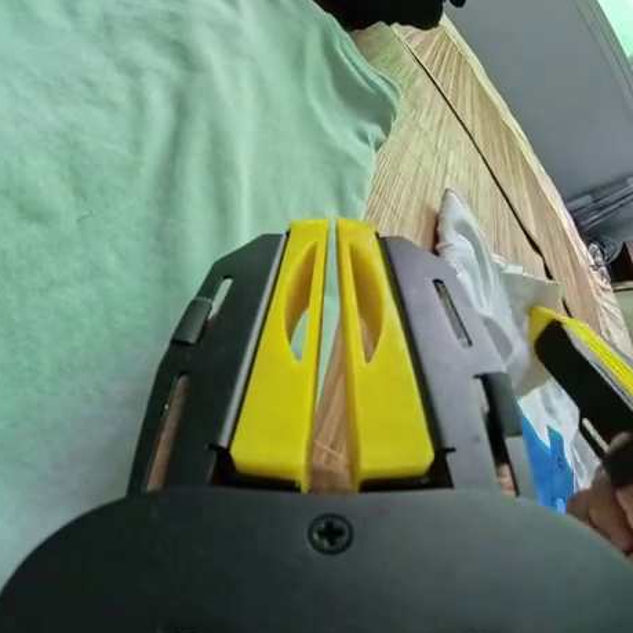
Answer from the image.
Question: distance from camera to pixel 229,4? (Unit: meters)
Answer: 0.22m

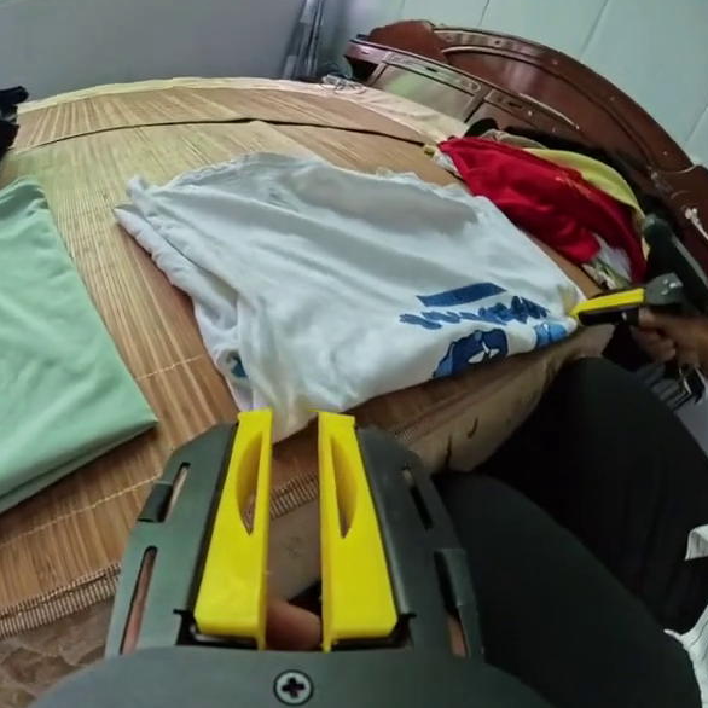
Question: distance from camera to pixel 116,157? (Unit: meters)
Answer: 0.47m

